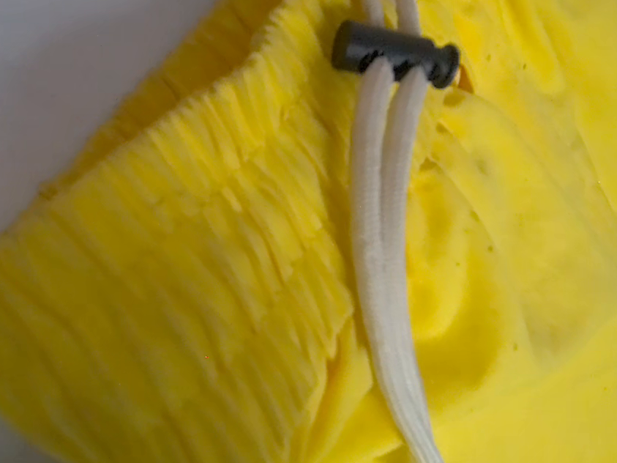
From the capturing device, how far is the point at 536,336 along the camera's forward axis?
0.553 feet

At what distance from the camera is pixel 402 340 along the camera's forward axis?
12.2 cm

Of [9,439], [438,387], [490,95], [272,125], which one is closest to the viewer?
[9,439]

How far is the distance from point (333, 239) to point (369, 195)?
0.01 metres

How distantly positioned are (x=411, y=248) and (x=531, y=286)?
0.06 m

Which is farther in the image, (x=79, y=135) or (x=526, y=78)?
(x=526, y=78)

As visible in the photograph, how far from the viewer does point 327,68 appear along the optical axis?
0.394 feet

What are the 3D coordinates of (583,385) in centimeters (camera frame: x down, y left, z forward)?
(5.3, -9.7, 20.2)

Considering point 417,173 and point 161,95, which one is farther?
point 417,173

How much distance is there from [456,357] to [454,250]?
27 millimetres

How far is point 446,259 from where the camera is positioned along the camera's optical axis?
14.3cm

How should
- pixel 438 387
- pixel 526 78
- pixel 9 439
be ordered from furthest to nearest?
pixel 526 78 → pixel 438 387 → pixel 9 439

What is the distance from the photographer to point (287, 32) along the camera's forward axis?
113mm

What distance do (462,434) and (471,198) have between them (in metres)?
0.07

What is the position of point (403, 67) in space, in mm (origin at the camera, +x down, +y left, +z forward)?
(-36, -21, 124)

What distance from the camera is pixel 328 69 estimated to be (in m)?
0.12

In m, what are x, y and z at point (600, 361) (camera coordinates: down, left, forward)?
(0.045, -0.103, 0.204)

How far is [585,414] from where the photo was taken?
21.0cm

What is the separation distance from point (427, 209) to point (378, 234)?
31 millimetres

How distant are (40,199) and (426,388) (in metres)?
0.11

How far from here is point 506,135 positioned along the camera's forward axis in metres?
0.17

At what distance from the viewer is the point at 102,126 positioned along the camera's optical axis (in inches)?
3.63

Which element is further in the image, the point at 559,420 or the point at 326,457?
the point at 559,420
